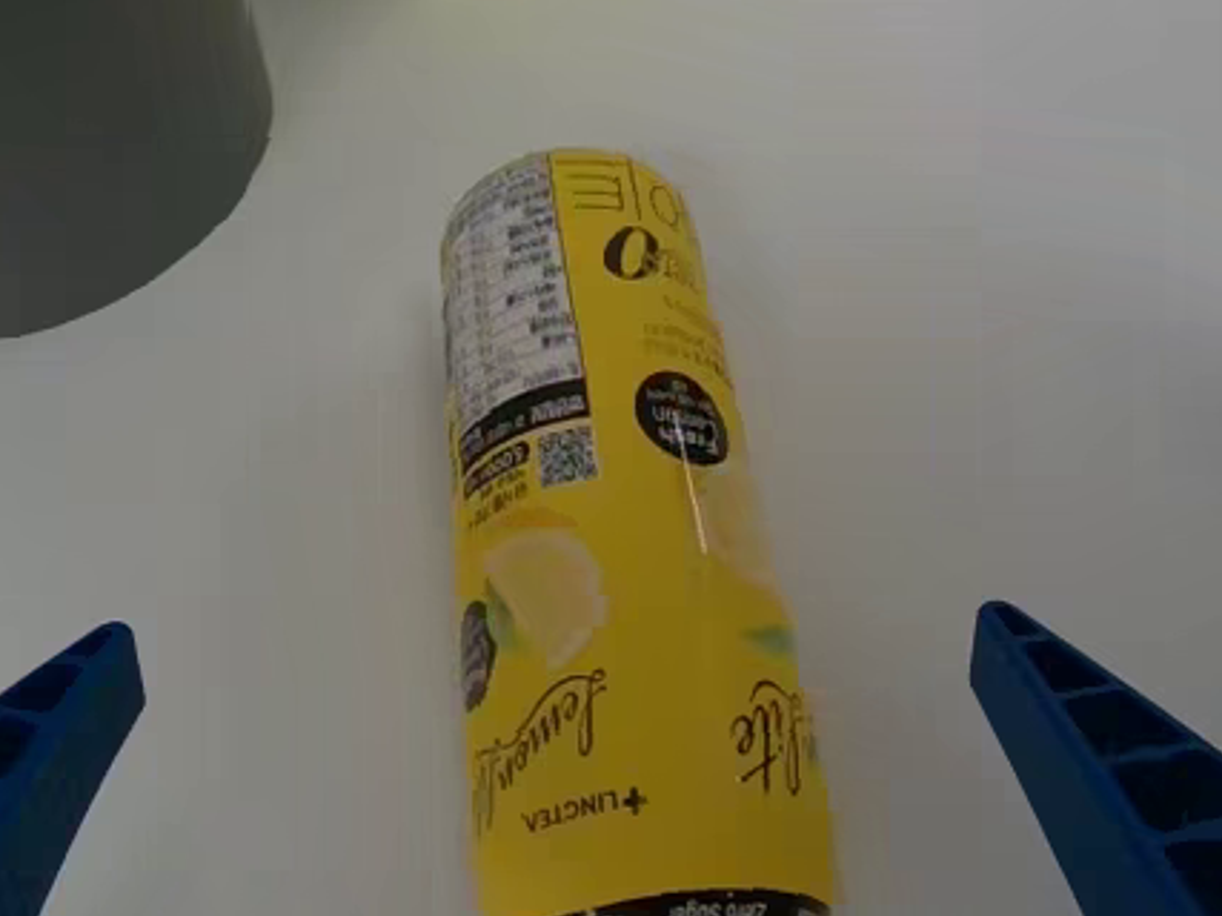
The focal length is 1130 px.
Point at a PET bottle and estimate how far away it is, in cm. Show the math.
Pixel: (616, 542)
Opposite edges: (464, 712), (798, 684)
Size in the image = √((798 - 464)² + (712 - 684)²) = 335 px
Real size ≈ 5.9 cm
Depth = focal length · real size / size in the image = 1130 · 5.9 / 335 = 19.9 cm
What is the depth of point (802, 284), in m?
0.295
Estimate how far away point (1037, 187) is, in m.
0.302
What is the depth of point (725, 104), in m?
0.348
